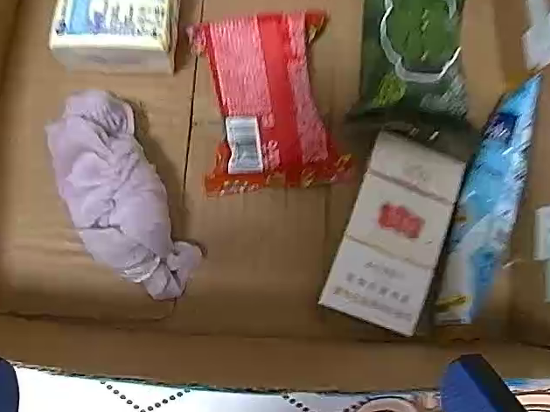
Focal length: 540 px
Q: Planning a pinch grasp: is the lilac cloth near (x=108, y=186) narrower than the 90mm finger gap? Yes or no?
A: Yes.
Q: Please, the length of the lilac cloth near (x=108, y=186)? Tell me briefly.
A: Best guess, 118mm.
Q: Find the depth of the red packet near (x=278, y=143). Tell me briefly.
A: Approximately 279mm.
